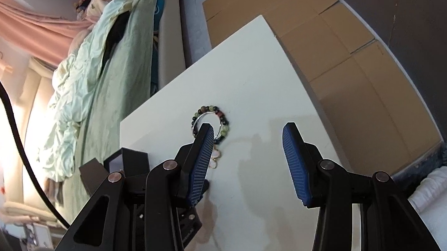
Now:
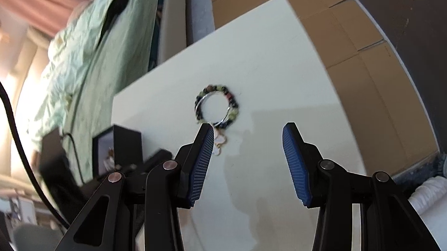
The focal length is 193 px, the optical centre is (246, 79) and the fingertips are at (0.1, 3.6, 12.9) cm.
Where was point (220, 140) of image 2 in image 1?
[215, 155]
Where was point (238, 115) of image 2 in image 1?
[229, 131]
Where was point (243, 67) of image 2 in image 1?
[231, 87]
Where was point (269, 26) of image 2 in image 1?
[252, 46]
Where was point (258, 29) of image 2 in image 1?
[242, 50]
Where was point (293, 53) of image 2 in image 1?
[274, 69]
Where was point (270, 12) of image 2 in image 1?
[252, 32]
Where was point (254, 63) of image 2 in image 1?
[240, 82]
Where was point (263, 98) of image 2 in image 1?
[250, 114]
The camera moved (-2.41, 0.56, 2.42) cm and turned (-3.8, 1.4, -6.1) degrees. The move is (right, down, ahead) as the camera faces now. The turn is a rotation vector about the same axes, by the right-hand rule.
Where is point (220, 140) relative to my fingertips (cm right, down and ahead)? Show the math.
Same point in image 1: (215, 155)
Lens distortion: too large to triangulate
Depth ≈ 22.0 cm
Right of the camera ≈ -3.2 cm
Down from the camera ≈ 7.3 cm
Offset = (right, down, depth) - fingertips = (-3.2, 7.3, 22.0) - (0.1, 3.6, 12.9) = (-3.3, 3.7, 9.1) cm
Between the fingers? no
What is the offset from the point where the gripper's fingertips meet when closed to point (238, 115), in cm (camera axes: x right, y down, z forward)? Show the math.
Same point in image 1: (229, 131)
Lens distortion: small
With the camera's turn undone = (229, 131) rotated by (3.8, -1.4, 6.1) degrees = (220, 115)
Parallax in x = 220 - 238 = -18 px
Pixels from centre = 220 - 246 = -26 px
Depth = (focal length * move right - pixels from centre * move ahead) / parallax = (193 * (-2.41) - (-26) * 2.42) / (-18) = (-465.13 - (-62.92)) / (-18) = -402.21 / (-18) = 22.3 cm
Right of the camera = (x - centre x) * depth / focal length = (238 - 246) * 22.3 / 193 = -0.9 cm
Down from the camera = (y - centre y) * depth / focal length = (115 - 79) * 22.3 / 193 = 4.2 cm
Offset = (right, down, depth) - fingertips = (-0.9, 4.2, 22.3) - (0.1, 3.6, 12.9) = (-1.0, 0.6, 9.4) cm
Between the fingers? no
